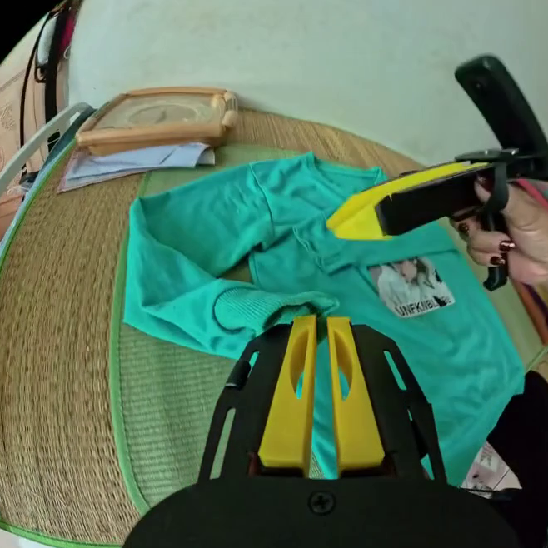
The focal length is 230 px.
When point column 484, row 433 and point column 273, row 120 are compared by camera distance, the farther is point column 273, row 120.
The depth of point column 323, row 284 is 42 centimeters.
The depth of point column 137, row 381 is 27 centimeters.
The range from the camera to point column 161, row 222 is 42 centimeters.
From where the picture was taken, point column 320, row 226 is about 52 centimeters away.
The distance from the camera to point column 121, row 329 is 31 centimeters.
